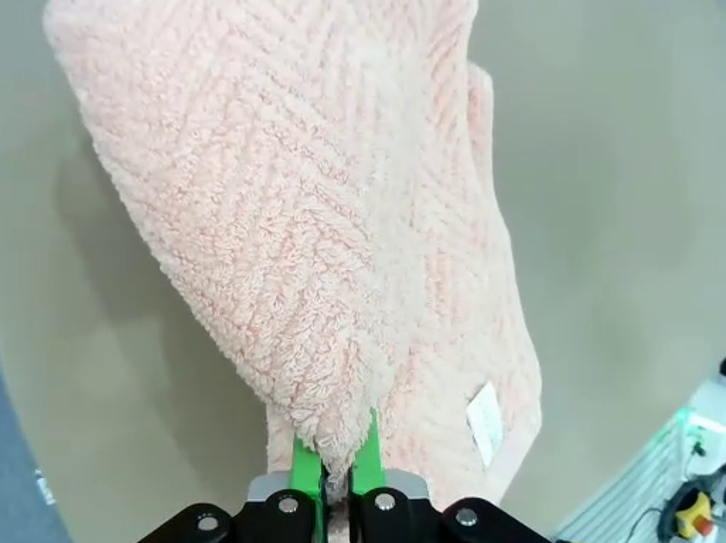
Please determine how far apart the surface at [116, 159] and the towel located at [314, 211] are.
A) 1.4 centimeters
B) 5.3 centimeters
C) 2.8 centimeters
B)
What's nearer the camera in this picture, the towel located at [314, 211] or the surface at [38, 92]?
A) the towel located at [314, 211]
B) the surface at [38, 92]
A)
Is the surface at [212, 202] located more distant from the camera compared to the surface at [692, 473]?
A) No
B) Yes
A)
Length of the straight line joining the surface at [633, 153] and the surface at [588, 265]?
A) 13.6 centimeters
B) 24.3 centimeters
C) 43.3 centimeters
D) 77.2 centimeters
A)
Work out how far the surface at [38, 92] is from the surface at [692, 473].
A) 171.6 centimeters
B) 115.3 centimeters
B)
Could you estimate how far the surface at [92, 325] is from the camera?
A) 37.6 centimeters
B) 70.6 centimeters
C) 20.0 centimeters
C)
Compare the depth of the surface at [588, 265] and the surface at [116, 159]; which is closer to the camera?
A) the surface at [588, 265]
B) the surface at [116, 159]
B)
